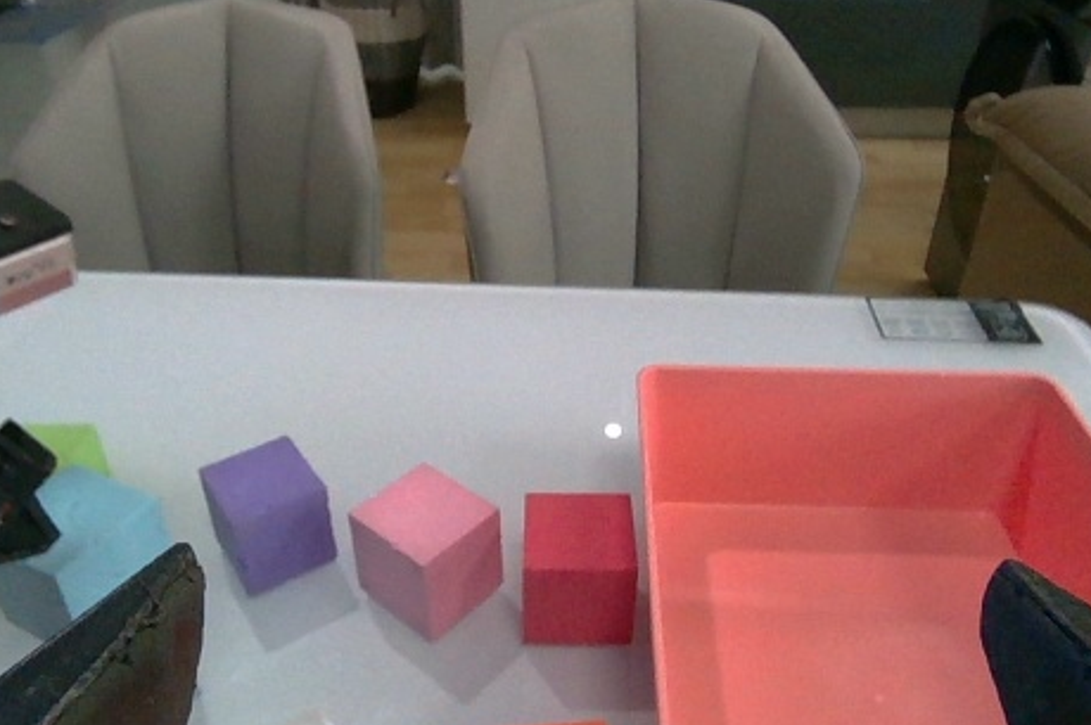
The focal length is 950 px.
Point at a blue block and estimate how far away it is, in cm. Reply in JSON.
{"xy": [112, 524], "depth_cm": 48.8}
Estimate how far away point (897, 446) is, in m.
0.59
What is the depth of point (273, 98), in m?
1.07
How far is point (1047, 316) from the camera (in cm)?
85.5
